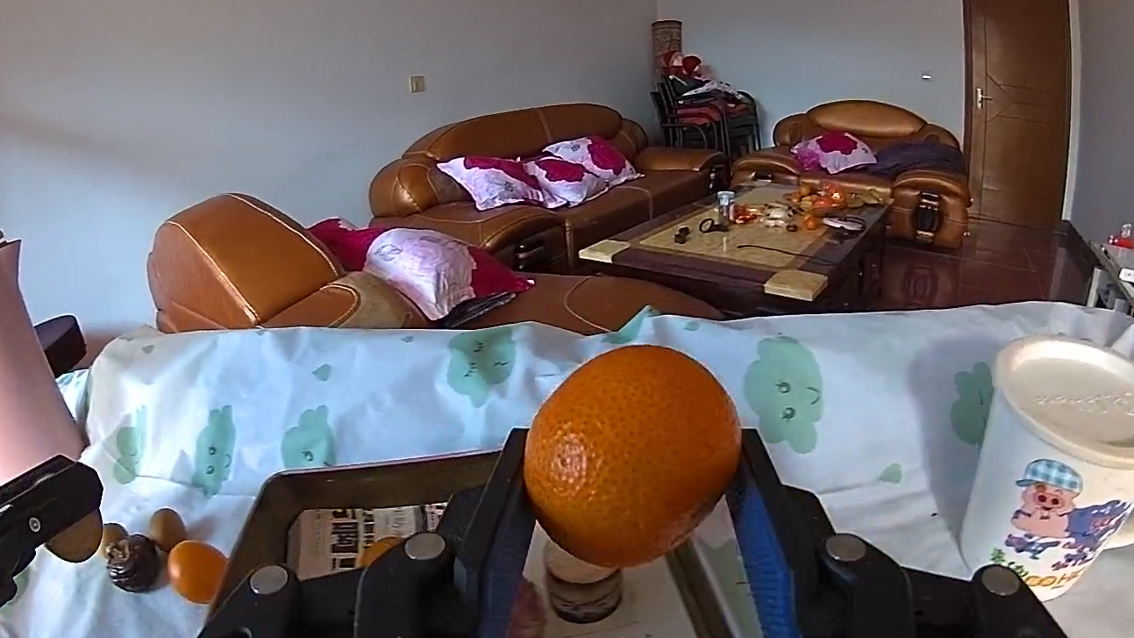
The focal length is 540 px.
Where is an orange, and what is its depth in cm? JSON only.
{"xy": [635, 446], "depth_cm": 9.3}
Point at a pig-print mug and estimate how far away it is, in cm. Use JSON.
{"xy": [1084, 430], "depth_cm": 14.2}
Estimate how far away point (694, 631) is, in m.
0.19
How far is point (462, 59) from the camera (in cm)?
280.7
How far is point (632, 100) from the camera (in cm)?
419.4
